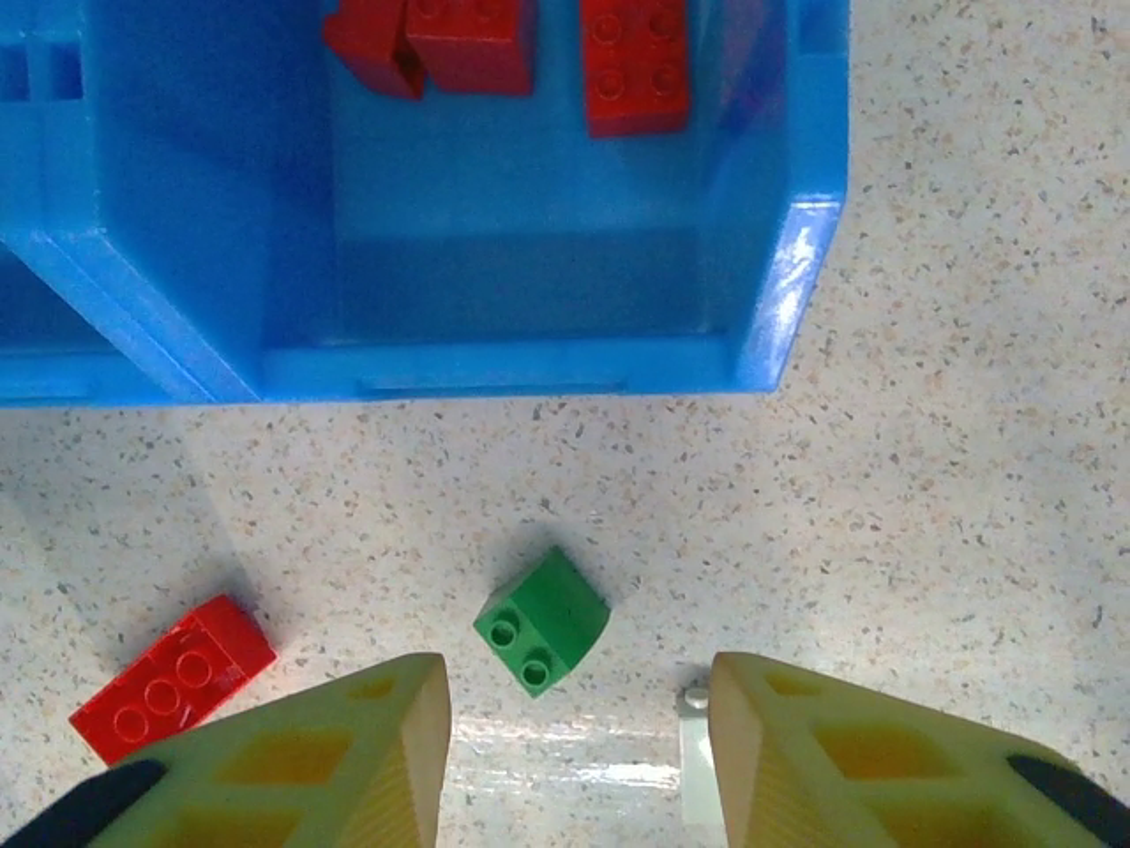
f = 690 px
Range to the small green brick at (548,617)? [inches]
9
